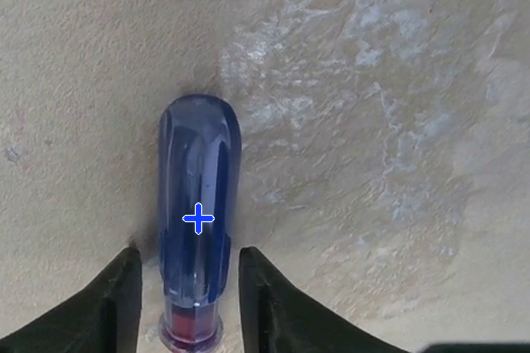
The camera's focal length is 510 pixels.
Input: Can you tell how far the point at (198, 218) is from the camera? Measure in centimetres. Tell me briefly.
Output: In this image, the depth of the point at (198, 218) is roughly 13cm.
